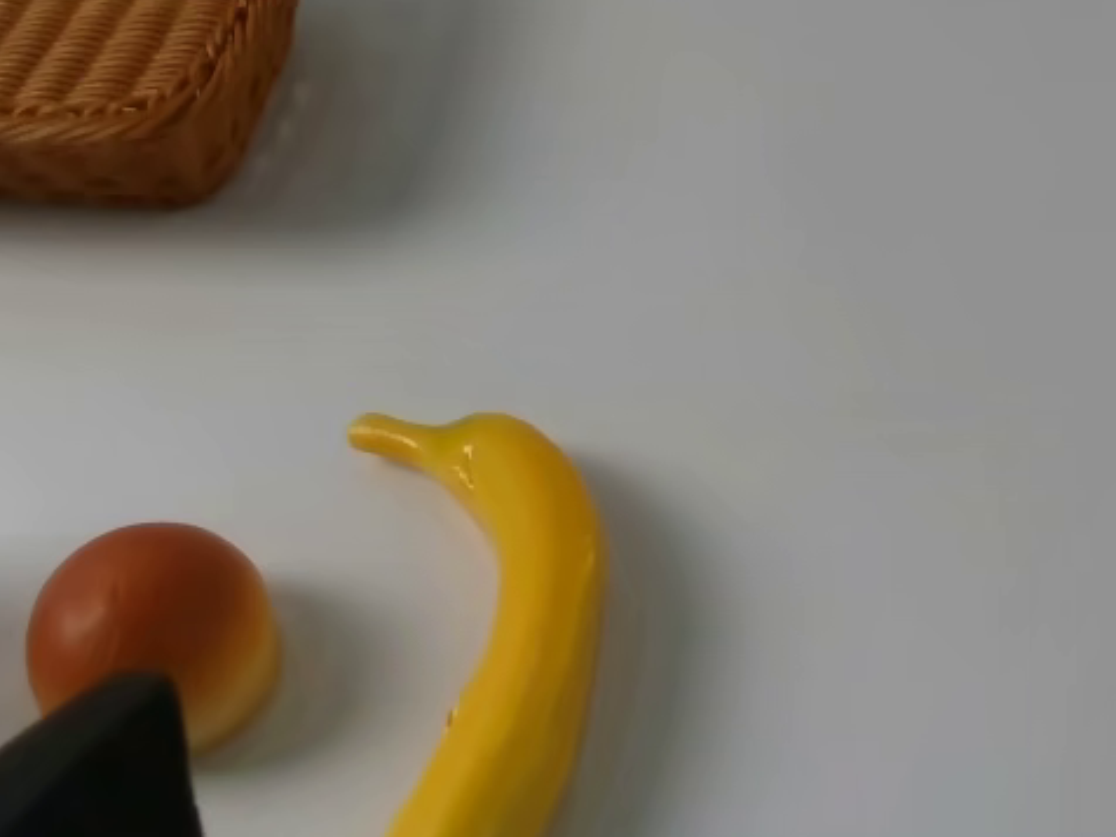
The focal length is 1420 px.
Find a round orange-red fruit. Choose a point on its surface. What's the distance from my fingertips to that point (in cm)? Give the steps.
Where the fingertips would meet: at (719, 702), depth ≈ 12.0 cm
Round orange-red fruit: at (158, 629), depth ≈ 38.2 cm
Ahead = object depth − fingertip depth = 38.2 − 12.0 = 26.2 cm
Right of the fingertips ≈ -14.4 cm
Down from the fingertips ≈ 4.5 cm
Straight-line distance = √(ahead² + right² + down²) = √(26.2² + (-14.4)² + 4.5²) = 30.2 cm
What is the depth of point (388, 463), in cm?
47.1
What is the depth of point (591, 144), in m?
0.58
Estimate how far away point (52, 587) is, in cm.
39.0
